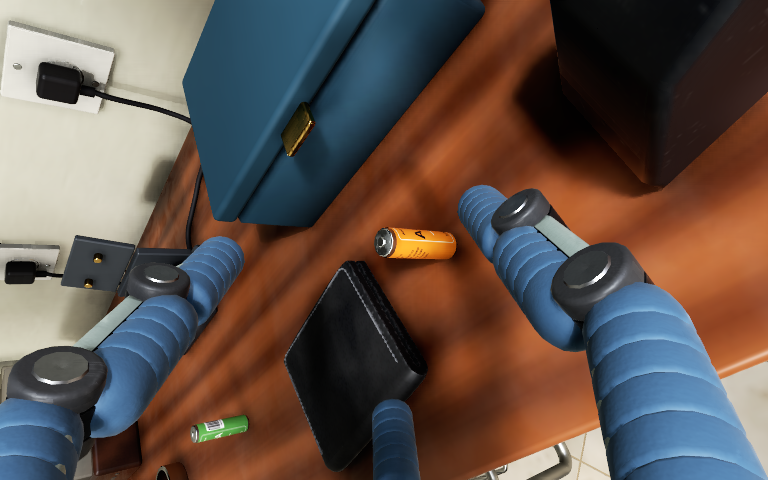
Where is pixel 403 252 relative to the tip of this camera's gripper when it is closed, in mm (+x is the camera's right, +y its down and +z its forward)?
(16, -18, 73)

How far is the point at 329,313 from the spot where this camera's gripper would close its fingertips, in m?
0.161

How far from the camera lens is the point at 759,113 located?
16.6 centimetres

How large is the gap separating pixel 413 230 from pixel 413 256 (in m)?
0.013

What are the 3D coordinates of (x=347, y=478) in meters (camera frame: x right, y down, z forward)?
(-0.025, 0.162, 0.328)

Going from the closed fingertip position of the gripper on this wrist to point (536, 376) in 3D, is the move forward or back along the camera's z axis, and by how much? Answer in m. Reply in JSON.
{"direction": "forward", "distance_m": 0.060}

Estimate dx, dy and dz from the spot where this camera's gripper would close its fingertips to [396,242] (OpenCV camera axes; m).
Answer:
(0.012, -0.023, 0.069)

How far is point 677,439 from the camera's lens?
0.053m

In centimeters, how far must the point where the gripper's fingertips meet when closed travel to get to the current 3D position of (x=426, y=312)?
12.0

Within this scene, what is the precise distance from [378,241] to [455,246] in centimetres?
4.8

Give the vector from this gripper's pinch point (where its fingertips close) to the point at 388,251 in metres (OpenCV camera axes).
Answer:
(0.009, -0.019, 0.069)

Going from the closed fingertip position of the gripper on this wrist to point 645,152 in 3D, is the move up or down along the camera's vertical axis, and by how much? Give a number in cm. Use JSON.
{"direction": "up", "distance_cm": 5.4}

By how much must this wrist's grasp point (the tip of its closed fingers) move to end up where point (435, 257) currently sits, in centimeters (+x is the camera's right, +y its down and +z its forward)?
(3.4, -1.5, 9.2)

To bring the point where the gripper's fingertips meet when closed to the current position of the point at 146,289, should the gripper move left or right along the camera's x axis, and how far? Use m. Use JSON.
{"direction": "left", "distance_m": 0.052}

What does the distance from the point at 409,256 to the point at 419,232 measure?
14 millimetres

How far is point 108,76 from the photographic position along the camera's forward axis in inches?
19.46

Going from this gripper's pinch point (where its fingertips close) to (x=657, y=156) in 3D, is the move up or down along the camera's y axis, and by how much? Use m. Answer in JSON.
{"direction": "up", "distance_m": 0.052}

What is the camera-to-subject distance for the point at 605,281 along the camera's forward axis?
0.078 m

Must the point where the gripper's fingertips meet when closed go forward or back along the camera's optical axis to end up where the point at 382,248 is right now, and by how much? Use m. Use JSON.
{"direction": "forward", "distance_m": 0.072}

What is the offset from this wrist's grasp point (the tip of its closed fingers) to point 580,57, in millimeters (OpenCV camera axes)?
(74, -87, 1)
